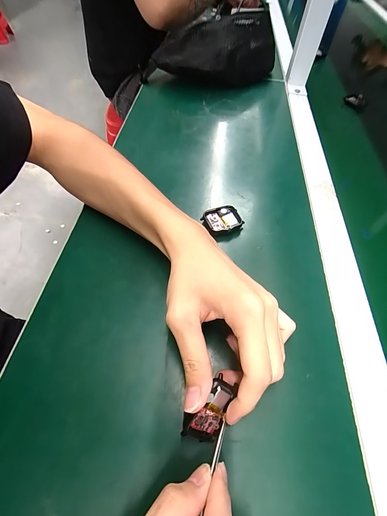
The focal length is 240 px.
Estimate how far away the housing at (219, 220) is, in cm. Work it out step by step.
Edge pixels: (203, 225), (240, 216)
True size ≈ 4.7 cm
Apparent size = √((240 - 203)² + (225 - 216)²) = 38 px
Depth = focal length · true size / apparent size = 240 · 4.7 / 38 = 29.7 cm
